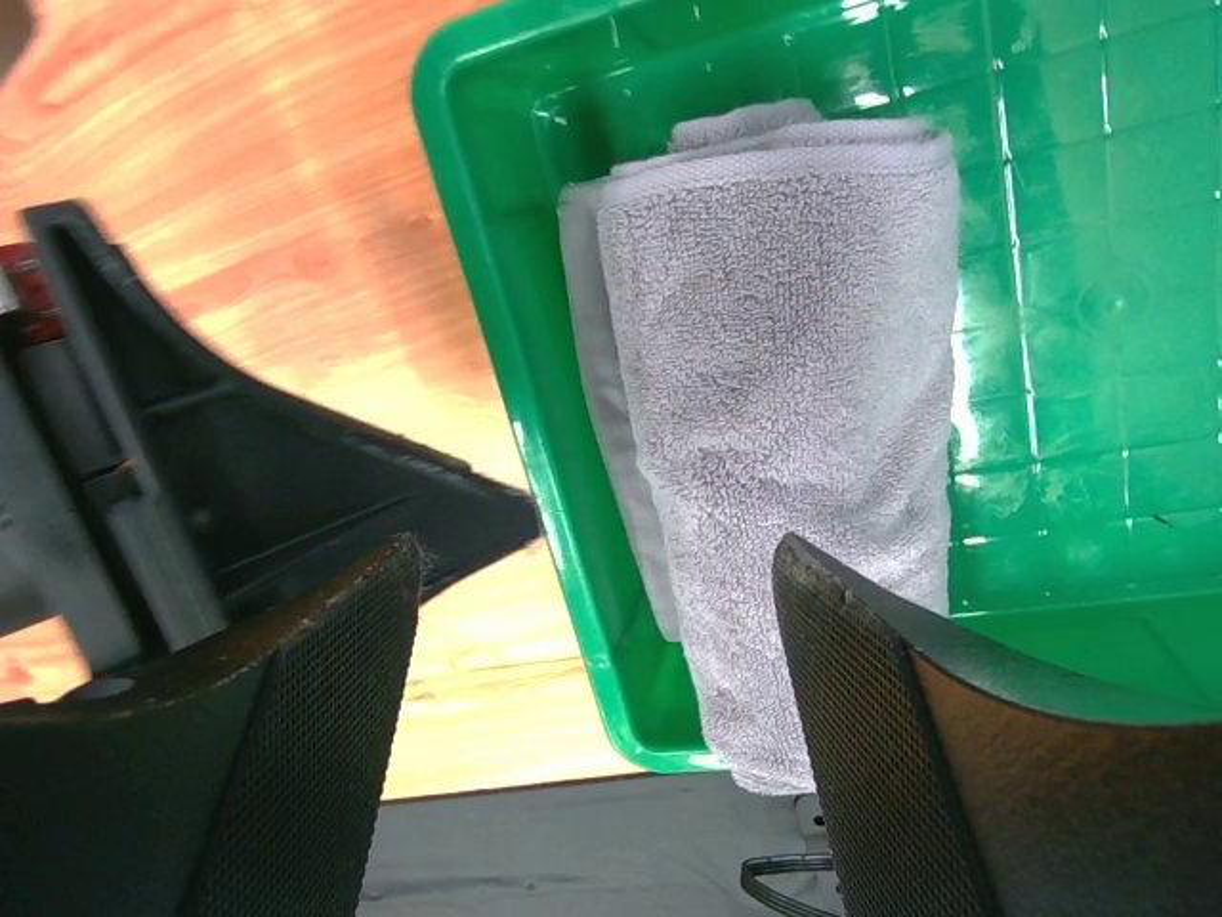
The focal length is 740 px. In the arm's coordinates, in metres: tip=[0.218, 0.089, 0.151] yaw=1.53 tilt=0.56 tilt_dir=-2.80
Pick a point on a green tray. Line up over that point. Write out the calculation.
Green tray: at (1079, 113)
Where the gripper would land: (651, 450)
Gap right in the image ≈ 0.114 m
Gap up in the image ≈ 0.092 m
Image right, in the arm's axes = (cos(yaw), sin(yaw)) = (cos(1.53), sin(1.53)) = (0.041, 0.999)
Image up, in the arm's axes = (-sin(yaw), cos(yaw)) = (-0.999, 0.041)
Move = gap right × image right + gap up × image up = 0.114 × (0.041, 0.999) + 0.092 × (-0.999, 0.041) = (-0.087, 0.118) m
New position = tip + move = (0.218, 0.089) + (-0.087, 0.118) = (0.131, 0.207) m
Distance to move = √((-0.087)² + 0.118²) = 0.147 m
Lined up before moving (within 0.02 m)? 0.147 ≥ 0.02, so no
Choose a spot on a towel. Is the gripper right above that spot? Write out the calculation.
Towel: at (778, 266)
Where the gripper would land: (651, 450)
Gap right in the image ≈ 0.030 m
Gap up in the image ≈ 0.052 m
Image right, in the arm's axes = (cos(yaw), sin(yaw)) = (cos(1.53), sin(1.53)) = (0.041, 0.999)
Image up, in the arm's axes = (-sin(yaw), cos(yaw)) = (-0.999, 0.041)
Move = gap right × image right + gap up × image up = 0.030 × (0.041, 0.999) + 0.052 × (-0.999, 0.041) = (-0.051, 0.032) m
New position = tip + move = (0.218, 0.089) + (-0.051, 0.032) = (0.167, 0.121) m
Distance to move = √((-0.051)² + 0.032²) = 0.060 m
Lined up (within 0.02 m)? 0.060 ≥ 0.02, so no
